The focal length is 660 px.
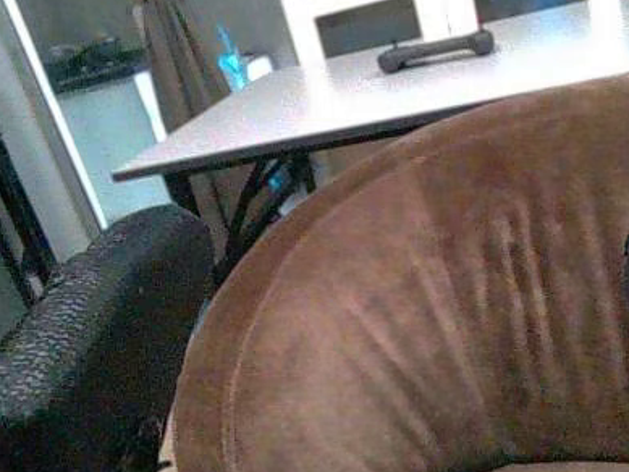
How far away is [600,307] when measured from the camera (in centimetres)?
63.0

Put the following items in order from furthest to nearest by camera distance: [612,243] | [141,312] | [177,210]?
[612,243] → [177,210] → [141,312]

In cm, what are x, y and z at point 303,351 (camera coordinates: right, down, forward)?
(-0.9, 11.0, 64.1)

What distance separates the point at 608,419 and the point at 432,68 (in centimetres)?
60.3

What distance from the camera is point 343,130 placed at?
0.849 metres

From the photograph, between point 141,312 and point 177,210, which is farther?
point 177,210

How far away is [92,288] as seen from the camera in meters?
0.074

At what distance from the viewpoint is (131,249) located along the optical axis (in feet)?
0.268

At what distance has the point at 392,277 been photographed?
0.679 m

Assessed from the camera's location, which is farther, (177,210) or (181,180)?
(181,180)

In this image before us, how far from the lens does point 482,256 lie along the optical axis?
673mm

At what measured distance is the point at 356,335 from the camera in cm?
66.2

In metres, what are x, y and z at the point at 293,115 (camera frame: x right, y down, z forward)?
(-0.030, -0.184, 1.004)

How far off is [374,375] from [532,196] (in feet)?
0.794

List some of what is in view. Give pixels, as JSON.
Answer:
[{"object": "glass door", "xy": [37, 52]}]

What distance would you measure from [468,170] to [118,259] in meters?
0.644

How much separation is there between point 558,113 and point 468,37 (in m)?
0.403

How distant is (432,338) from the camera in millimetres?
681
